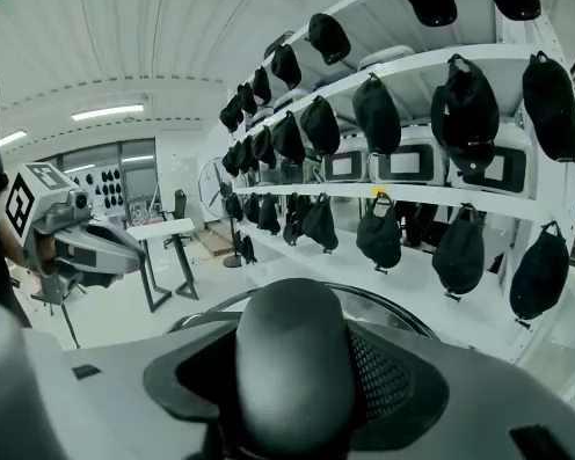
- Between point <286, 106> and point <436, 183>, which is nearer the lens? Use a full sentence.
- Between point <286, 106> and point <436, 183>, the nearer to the camera turns out to be point <436, 183>.
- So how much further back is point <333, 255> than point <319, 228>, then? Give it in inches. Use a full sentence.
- Point <333, 255> is farther from the camera than point <319, 228> by 10.2 in.
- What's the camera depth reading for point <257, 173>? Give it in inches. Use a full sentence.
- The depth of point <257, 173> is 58.2 in.
